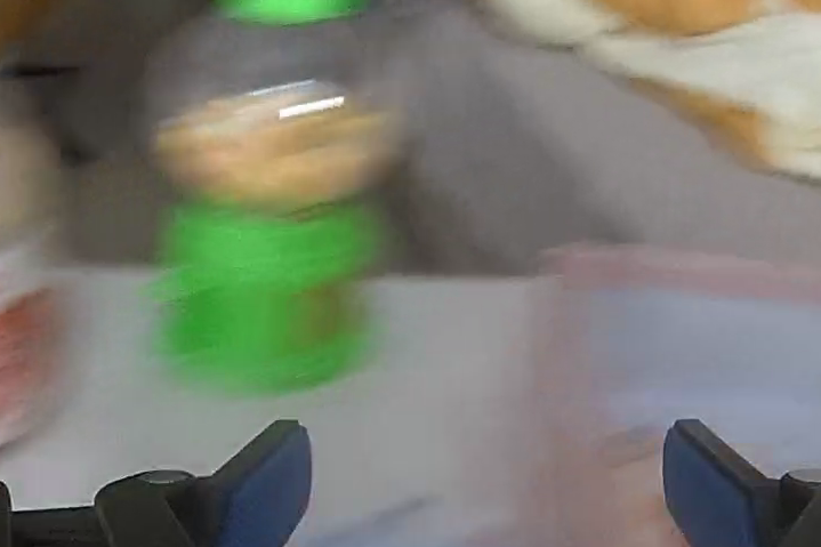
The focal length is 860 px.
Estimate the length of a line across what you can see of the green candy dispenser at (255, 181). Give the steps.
True size ≈ 7.4 cm
Opposite edges: (178, 184), (379, 177)
Size in the image = √((379 − 178)² + (184 − 177)²) = 201 px
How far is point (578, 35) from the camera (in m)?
1.017
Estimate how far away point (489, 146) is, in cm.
103.0
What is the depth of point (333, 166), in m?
0.299
